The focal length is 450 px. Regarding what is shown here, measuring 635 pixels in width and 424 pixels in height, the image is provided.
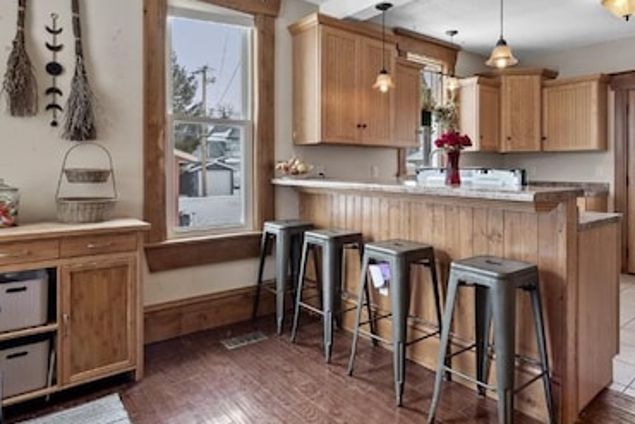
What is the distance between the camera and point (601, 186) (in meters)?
5.21

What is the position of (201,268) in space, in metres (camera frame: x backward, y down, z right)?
(-3.61, 0.41, -0.87)

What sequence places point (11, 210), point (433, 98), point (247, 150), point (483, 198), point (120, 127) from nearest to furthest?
point (483, 198)
point (11, 210)
point (120, 127)
point (247, 150)
point (433, 98)

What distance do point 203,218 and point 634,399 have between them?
305 cm

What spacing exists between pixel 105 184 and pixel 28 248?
0.79 meters

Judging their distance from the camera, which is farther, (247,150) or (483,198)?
(247,150)

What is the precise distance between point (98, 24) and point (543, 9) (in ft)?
12.5

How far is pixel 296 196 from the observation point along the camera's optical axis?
4.03 metres

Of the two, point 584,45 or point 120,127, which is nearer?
point 120,127

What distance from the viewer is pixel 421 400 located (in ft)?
8.16

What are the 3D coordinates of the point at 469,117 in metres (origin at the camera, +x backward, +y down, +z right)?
(-5.39, -1.19, 1.91)

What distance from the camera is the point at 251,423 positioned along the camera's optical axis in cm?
234

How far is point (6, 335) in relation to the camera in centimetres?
245

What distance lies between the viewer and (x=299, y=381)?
273 cm

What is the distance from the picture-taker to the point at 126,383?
280 cm

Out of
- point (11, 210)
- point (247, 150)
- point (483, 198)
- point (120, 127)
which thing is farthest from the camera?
point (247, 150)

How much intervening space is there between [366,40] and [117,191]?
241 cm

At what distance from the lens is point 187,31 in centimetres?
345

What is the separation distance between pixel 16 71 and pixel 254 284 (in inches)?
86.6

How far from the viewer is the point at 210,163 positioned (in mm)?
3661

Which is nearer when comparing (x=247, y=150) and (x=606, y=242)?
(x=606, y=242)

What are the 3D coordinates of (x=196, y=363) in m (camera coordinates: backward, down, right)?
(-3.04, 0.94, -0.75)

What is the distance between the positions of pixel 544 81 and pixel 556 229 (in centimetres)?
406
